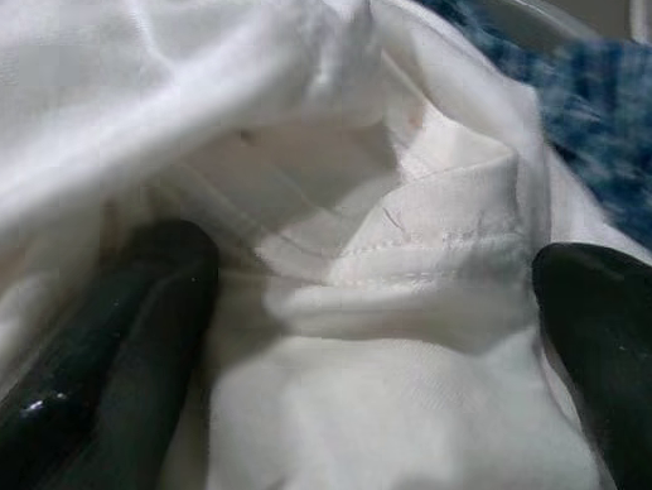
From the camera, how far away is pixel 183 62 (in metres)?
0.08

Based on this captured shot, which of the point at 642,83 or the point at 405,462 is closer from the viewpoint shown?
the point at 405,462

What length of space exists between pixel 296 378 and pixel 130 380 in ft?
0.10

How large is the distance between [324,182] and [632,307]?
58 mm

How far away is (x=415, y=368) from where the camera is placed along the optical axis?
0.08m

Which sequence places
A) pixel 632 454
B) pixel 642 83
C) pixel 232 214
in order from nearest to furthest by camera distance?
pixel 632 454, pixel 232 214, pixel 642 83

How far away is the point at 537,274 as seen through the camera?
97 mm

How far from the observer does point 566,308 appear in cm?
8.9

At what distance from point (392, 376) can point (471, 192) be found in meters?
0.04

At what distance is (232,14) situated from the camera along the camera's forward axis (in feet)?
0.28

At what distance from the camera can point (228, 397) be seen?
0.09m

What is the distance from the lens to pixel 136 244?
0.08 m

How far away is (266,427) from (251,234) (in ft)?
0.11

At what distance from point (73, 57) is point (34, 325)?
4.3 cm

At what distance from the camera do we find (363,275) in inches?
3.55

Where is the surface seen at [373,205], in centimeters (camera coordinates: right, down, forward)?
(0.9, -0.8, 10.0)

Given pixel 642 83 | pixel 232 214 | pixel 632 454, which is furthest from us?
pixel 642 83

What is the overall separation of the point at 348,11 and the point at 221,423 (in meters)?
0.08

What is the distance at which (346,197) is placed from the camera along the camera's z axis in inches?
4.05

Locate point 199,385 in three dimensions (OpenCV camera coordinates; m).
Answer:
(-0.022, 0.024, 0.089)

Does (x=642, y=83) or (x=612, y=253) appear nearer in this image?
(x=612, y=253)

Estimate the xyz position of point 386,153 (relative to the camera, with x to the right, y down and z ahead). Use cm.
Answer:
(1.3, -2.0, 10.9)

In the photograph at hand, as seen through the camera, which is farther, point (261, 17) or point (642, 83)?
point (642, 83)
